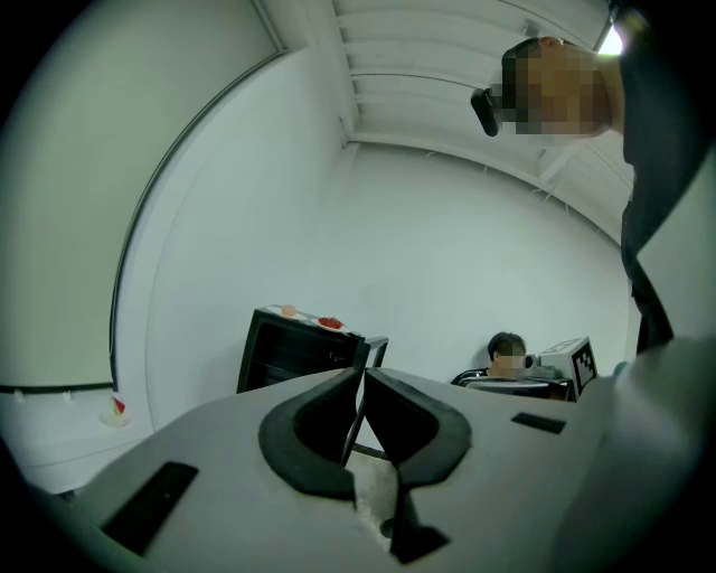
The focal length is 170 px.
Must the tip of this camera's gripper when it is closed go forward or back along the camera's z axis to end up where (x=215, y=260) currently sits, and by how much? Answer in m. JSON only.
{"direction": "forward", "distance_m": 0.530}

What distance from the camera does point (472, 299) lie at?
1.13 m

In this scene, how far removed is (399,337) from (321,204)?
1.27 metres

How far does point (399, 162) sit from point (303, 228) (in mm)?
1111

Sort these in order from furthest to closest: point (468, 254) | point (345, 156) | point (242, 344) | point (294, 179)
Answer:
point (345, 156) → point (468, 254) → point (294, 179) → point (242, 344)

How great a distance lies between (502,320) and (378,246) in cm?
114.3

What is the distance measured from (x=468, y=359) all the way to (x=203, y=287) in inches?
65.42

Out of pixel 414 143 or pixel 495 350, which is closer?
pixel 495 350

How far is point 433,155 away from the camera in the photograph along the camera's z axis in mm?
1364

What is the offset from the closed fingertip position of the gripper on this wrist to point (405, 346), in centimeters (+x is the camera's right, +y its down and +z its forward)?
(32.1, 38.1, 102.8)

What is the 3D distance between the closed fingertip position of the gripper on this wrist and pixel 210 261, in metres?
0.86

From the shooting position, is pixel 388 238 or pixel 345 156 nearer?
pixel 388 238

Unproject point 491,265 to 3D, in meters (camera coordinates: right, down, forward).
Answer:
(1.057, -0.156, 1.144)

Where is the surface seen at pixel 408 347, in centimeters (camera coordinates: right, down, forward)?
(35.3, 44.2, 113.3)

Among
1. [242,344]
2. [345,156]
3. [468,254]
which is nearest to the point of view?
[242,344]

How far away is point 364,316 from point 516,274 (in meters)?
1.31

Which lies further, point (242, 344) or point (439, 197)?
point (439, 197)

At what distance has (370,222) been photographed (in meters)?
1.32

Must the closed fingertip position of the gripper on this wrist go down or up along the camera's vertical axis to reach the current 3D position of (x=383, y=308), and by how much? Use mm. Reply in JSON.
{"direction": "down", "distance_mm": 112}

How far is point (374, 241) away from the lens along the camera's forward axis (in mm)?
1289

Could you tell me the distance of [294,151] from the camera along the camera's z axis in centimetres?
90.5

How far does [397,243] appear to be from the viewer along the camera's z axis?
49.74 inches

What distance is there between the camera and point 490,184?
1.24 m

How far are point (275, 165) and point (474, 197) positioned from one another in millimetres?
1588

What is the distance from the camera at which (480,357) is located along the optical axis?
1.05 metres

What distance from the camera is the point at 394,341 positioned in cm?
115.2

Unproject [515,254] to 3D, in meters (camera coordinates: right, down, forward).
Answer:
(1.331, -0.263, 1.129)
